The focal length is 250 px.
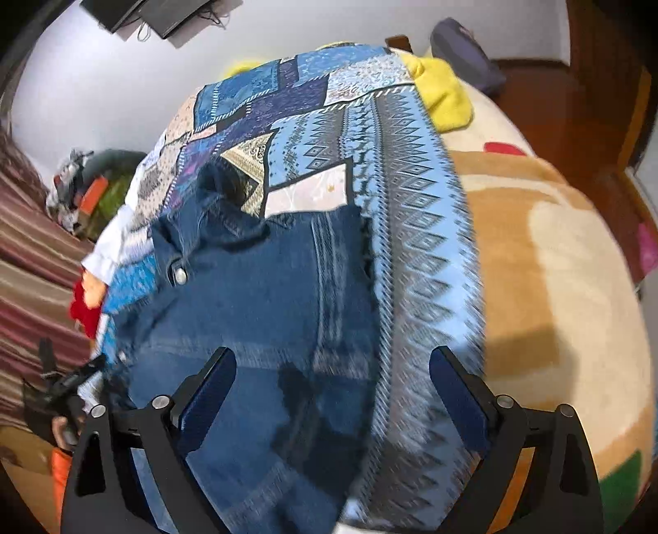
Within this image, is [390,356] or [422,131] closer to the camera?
[390,356]

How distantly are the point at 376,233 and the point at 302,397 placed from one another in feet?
0.383

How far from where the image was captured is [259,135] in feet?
0.932

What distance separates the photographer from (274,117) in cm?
31.1

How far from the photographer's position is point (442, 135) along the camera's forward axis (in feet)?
0.803

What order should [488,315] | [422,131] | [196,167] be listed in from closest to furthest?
[488,315] < [422,131] < [196,167]

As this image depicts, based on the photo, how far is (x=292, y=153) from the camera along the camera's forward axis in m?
0.238

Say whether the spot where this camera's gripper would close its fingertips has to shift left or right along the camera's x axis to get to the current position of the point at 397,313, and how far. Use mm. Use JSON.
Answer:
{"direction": "right", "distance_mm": 39}

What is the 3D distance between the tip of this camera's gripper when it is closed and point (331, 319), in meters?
0.025

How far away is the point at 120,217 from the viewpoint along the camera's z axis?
57.8 cm

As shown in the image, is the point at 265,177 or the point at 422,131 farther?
the point at 265,177

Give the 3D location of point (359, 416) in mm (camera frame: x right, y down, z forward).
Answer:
(17, 82, 132)

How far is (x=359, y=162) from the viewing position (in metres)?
0.195

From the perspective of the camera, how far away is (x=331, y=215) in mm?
174

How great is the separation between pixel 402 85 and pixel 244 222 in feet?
0.818

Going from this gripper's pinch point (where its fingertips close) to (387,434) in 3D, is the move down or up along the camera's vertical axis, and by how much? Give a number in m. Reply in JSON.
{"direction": "down", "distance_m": 0.054}

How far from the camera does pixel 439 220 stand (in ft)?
0.470

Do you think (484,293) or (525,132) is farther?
(525,132)

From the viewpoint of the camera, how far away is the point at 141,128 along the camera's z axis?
41.22 inches

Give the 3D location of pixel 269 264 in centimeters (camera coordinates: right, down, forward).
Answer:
(-4.7, -0.9, 18.7)

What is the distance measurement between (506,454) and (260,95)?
0.634 metres

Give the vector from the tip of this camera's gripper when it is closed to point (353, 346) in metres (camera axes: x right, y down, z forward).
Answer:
(0.012, 0.005, 0.016)

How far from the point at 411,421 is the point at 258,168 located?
0.275 meters

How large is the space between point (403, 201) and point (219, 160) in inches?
7.65

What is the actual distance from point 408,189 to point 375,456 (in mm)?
174

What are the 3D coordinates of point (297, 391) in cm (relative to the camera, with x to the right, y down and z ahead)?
(-2.1, 7.0, 14.3)

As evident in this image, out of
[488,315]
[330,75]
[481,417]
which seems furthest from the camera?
[330,75]
